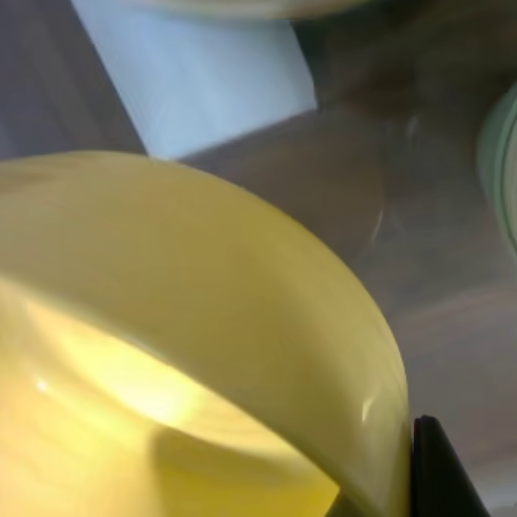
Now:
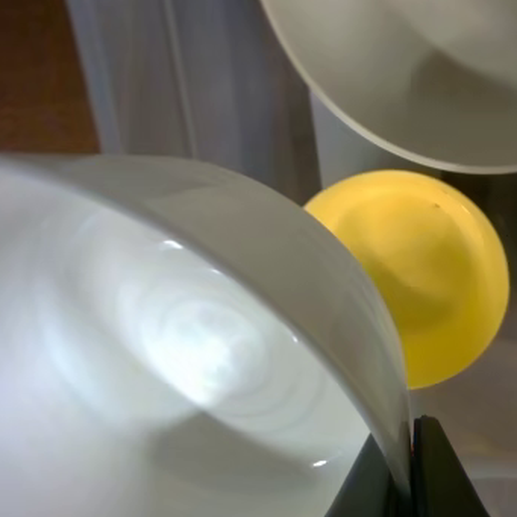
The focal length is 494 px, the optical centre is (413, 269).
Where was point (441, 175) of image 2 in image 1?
[311, 71]
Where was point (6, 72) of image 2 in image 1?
out of view
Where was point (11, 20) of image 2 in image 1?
out of view
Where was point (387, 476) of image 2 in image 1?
on the gripper
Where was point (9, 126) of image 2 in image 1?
out of view
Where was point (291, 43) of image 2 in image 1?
out of view
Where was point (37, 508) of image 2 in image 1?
out of view
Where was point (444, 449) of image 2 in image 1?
on the gripper
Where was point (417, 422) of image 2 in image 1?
on the gripper
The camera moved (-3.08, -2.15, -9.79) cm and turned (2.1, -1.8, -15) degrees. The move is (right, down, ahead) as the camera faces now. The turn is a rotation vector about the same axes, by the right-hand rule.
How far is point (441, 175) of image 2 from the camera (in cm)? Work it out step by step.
Match in image 1: (311, 71)
Lens distortion: small
Corrected for the turn = (311, 71) rotated by (-2.1, 1.8, 15) degrees = (379, 75)
Parallax in y = 75 - 175 = -100 px
Pixels from centre = 75 - 269 = -194 px
Depth = (focal length * move down - pixels from centre * move ahead) / parallax = (494 * (-2.15) - (-194) * (-9.79)) / (-100) = (-1062.1 - 1899.26) / (-100) = -2961.36 / (-100) = 29.6 cm
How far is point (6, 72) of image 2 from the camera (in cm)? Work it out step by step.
Match in image 1: out of view, so can't triangulate
Depth ~ 28.8 cm
